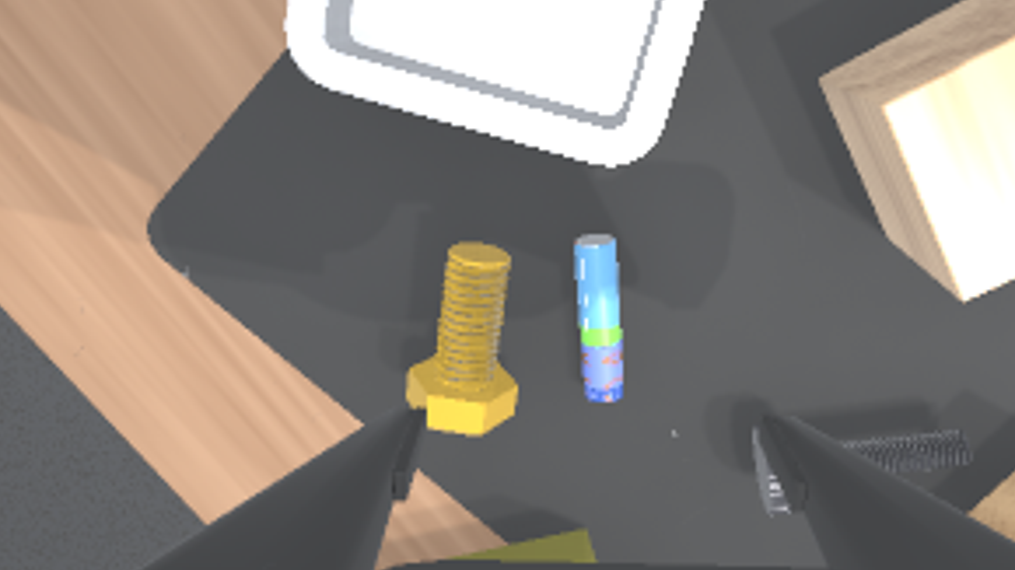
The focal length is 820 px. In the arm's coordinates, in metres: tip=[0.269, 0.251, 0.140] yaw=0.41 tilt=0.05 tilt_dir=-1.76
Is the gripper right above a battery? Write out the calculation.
Battery: at (600, 316)
Spot straight below the gripper: (591, 344)
Error right in the image ≈ 0.001 m
Error up in the image ≈ 0.008 m
Image right, in the arm's axes = (cos(yaw), sin(yaw)) = (cos(0.41), sin(0.41)) = (0.917, 0.399)
Image up, in the arm's axes = (-sin(yaw), cos(yaw)) = (-0.399, 0.917)
Move = error right × image right + error up × image up = 0.001 × (0.917, 0.399) + 0.008 × (-0.399, 0.917) = (-0.002, 0.008) m
New position = tip + move = (0.269, 0.251) + (-0.002, 0.008) = (0.267, 0.259) m
Distance to move = √((-0.002)² + 0.008²) = 0.008 m
Lined up (within 0.02 m)? 0.008 < 0.02, so yes
